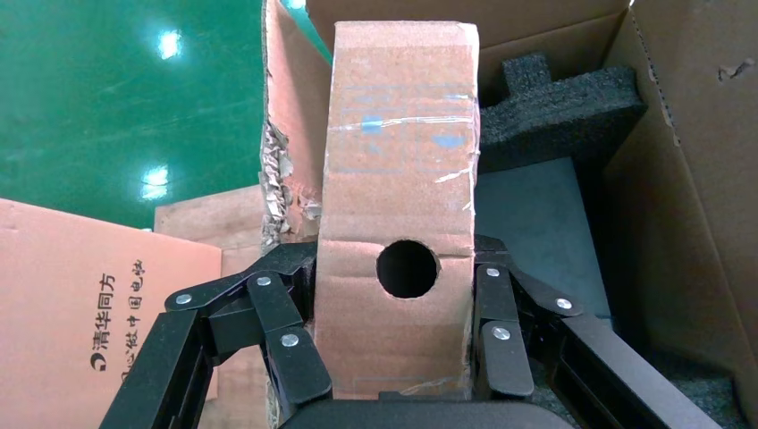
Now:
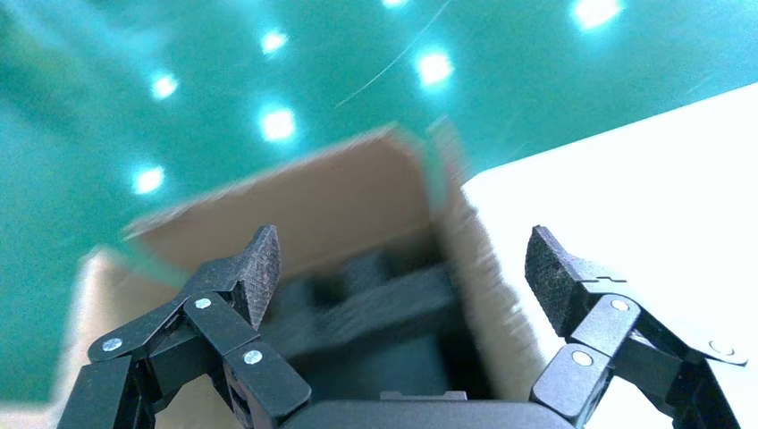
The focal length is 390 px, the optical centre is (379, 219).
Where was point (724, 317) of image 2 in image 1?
out of view
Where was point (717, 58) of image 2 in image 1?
out of view
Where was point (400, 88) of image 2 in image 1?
out of view
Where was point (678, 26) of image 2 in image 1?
out of view
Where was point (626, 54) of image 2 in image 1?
out of view
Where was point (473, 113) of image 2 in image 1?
out of view
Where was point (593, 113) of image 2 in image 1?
out of view
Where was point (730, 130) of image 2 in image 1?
out of view
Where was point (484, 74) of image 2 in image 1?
out of view
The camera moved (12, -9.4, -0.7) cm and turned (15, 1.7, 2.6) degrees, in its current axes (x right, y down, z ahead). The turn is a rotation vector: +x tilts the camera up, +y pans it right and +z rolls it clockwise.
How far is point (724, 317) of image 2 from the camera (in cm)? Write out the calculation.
Match in image 1: out of view, so can't triangulate
Depth by eye ~ 33.4 cm
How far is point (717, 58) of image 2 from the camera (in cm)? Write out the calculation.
Match in image 1: out of view, so can't triangulate
Depth by eye ~ 40.6 cm
